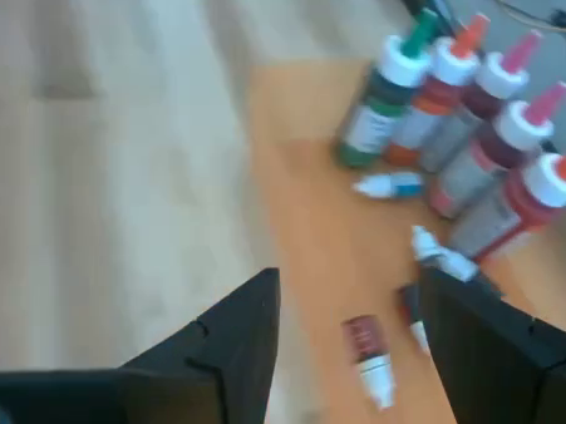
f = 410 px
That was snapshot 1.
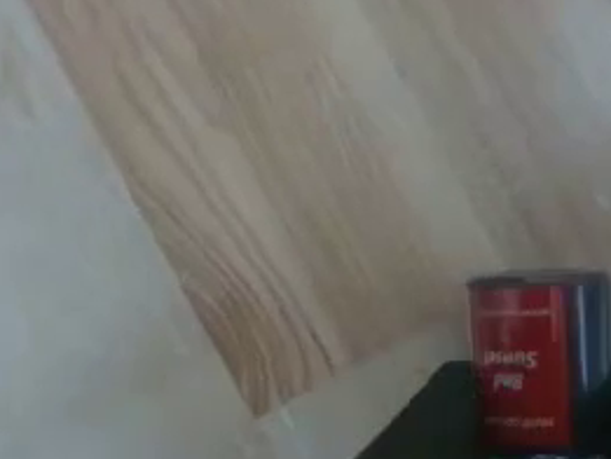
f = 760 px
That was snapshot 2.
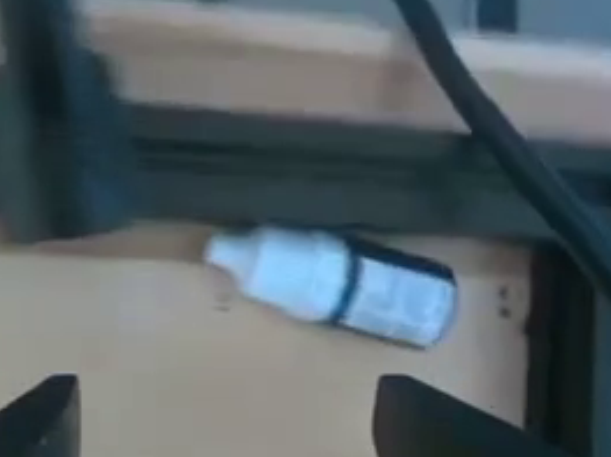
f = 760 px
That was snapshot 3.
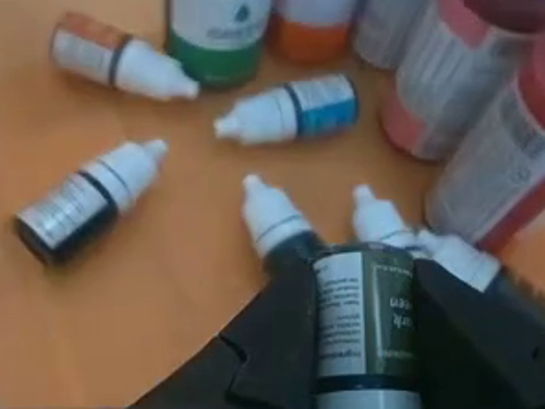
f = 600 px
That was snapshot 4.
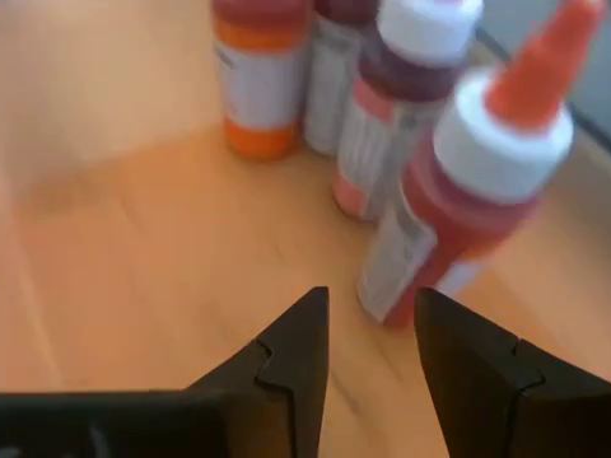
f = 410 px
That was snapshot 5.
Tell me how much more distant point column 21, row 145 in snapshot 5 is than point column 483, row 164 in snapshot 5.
96 millimeters
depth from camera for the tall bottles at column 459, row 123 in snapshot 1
272 millimeters
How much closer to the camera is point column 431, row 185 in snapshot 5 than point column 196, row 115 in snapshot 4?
99 millimeters
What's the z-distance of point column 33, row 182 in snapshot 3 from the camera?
112 millimeters
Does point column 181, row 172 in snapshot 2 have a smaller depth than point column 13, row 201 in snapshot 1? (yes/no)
yes
